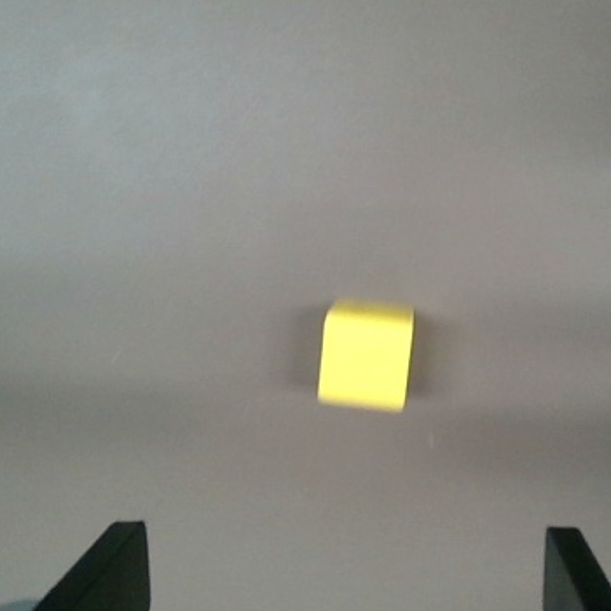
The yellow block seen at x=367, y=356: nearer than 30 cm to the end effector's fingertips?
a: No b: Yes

b: Yes

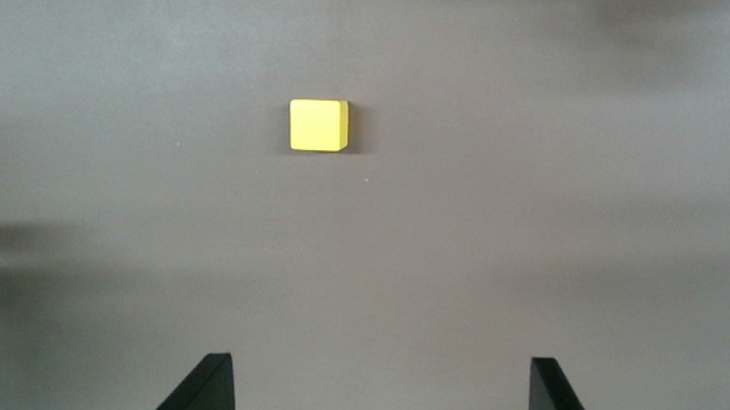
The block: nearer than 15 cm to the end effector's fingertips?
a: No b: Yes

a: No

